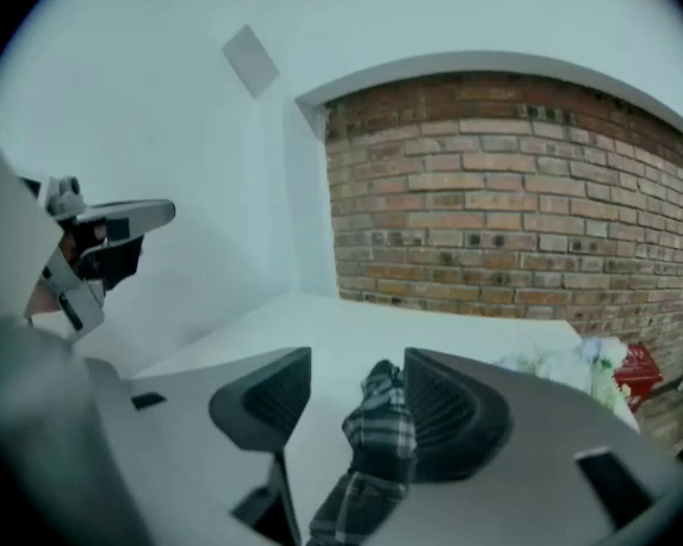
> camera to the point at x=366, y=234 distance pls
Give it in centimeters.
Close to 64.5cm.
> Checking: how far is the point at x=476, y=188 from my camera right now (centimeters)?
Looks like 42.8cm.
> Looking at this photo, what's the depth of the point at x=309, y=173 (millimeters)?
Close to 584mm.
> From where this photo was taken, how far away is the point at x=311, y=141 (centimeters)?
Roughly 57.1cm.
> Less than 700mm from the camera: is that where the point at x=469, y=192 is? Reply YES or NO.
YES
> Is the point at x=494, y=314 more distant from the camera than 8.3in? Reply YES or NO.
YES
